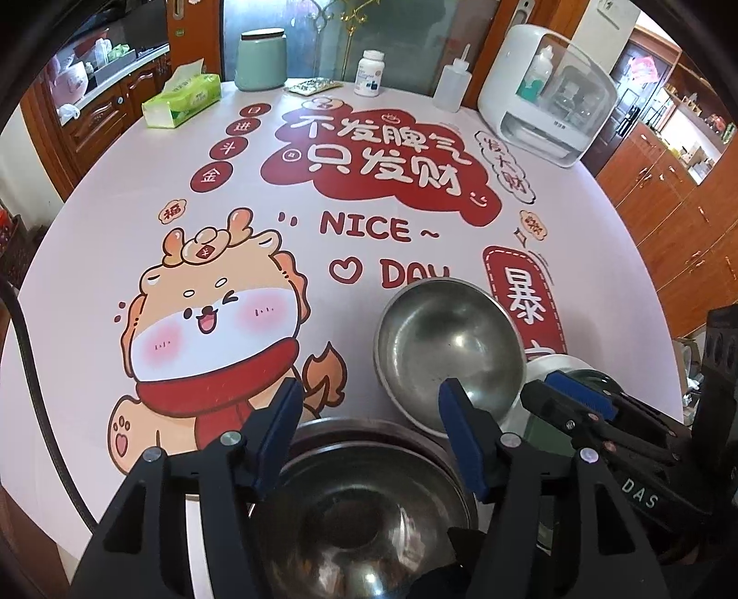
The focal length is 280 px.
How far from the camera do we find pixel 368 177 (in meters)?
0.317

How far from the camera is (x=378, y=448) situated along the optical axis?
0.131 metres

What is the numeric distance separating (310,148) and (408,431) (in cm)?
35.3

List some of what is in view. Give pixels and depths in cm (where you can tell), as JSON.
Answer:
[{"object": "white appliance", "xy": [549, 92]}, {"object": "single steel bowl", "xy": [449, 350], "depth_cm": 19.5}, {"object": "squeeze bottle", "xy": [452, 88], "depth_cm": 42.9}, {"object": "printed cartoon cloth", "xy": [212, 323], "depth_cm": 20.8}, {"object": "tissue box", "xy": [182, 99]}, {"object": "green canister", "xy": [260, 58]}]

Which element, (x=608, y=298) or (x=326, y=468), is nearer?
(x=326, y=468)

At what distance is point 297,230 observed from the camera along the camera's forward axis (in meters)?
0.262

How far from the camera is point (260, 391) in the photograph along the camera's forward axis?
19.3cm

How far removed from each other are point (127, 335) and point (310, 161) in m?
0.284

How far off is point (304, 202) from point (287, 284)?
0.104 meters

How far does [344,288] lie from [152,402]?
0.190 metres

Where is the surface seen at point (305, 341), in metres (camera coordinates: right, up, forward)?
(-0.048, -0.022, 0.216)

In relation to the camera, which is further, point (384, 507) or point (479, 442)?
point (384, 507)

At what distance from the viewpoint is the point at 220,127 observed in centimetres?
33.4

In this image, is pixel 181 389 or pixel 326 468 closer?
pixel 326 468

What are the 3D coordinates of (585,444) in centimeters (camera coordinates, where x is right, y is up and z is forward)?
(10.5, -6.4, 9.5)

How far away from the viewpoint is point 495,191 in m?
0.360

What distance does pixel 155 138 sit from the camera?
31.0 centimetres

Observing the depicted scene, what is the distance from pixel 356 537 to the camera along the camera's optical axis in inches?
5.45
